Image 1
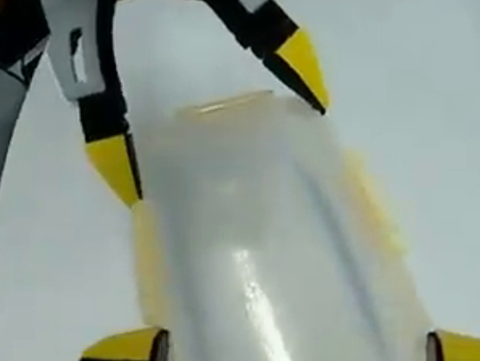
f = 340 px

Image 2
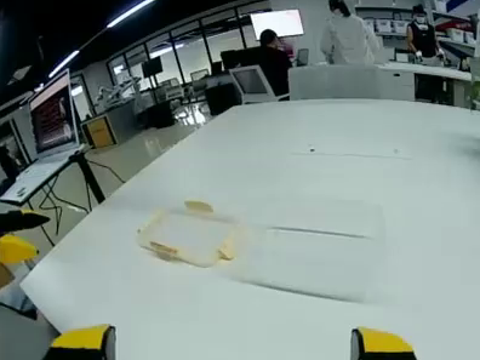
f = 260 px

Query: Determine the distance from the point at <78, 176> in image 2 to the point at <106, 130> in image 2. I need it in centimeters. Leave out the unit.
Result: 120.7
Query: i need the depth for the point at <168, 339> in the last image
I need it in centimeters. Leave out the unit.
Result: 24.3
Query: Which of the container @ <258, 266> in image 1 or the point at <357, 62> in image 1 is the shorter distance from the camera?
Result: container @ <258, 266> in image 1
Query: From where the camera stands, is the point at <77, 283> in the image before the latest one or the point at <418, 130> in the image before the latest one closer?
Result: point at <77, 283> in the image before the latest one
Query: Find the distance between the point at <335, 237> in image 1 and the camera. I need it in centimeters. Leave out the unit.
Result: 21.6
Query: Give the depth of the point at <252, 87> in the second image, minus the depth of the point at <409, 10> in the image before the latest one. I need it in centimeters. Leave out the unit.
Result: 178.6
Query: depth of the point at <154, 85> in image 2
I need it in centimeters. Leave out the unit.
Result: 495.6
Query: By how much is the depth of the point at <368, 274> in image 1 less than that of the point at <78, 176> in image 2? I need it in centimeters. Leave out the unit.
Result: 319.4
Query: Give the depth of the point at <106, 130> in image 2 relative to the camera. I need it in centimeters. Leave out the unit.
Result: 423.3
